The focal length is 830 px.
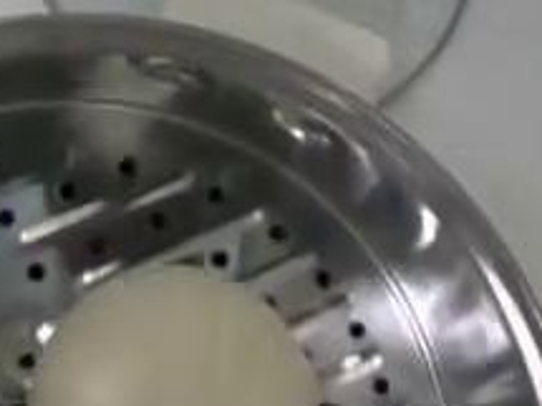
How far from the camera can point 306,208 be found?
31.8 centimetres

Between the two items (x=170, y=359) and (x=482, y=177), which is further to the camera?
(x=482, y=177)

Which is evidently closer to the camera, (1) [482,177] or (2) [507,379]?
(2) [507,379]

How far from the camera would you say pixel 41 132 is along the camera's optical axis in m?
0.299

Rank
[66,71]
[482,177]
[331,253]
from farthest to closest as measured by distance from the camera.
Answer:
1. [482,177]
2. [331,253]
3. [66,71]

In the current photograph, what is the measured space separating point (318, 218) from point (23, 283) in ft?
0.369

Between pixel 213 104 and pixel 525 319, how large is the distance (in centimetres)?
12.3

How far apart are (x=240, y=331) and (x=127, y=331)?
0.033 m

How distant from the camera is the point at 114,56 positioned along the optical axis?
0.245 meters

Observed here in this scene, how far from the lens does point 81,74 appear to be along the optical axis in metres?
0.265

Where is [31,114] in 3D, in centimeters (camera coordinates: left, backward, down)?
(8.9, -29.9, -3.3)

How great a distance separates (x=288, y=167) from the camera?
1.034 ft

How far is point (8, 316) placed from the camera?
284 millimetres

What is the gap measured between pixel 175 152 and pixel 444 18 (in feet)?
0.894

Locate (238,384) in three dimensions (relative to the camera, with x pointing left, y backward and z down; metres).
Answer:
(0.010, -0.233, 0.051)

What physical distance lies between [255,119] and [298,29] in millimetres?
35

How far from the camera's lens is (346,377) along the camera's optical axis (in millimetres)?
315

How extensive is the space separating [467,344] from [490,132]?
0.872ft

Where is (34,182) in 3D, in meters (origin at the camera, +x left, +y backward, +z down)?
(0.088, -0.296, -0.007)

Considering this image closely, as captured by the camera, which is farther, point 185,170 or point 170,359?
point 185,170

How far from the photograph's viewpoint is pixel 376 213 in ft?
0.965

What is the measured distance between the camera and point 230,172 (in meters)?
0.316

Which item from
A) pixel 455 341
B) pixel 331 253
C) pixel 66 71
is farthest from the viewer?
pixel 331 253
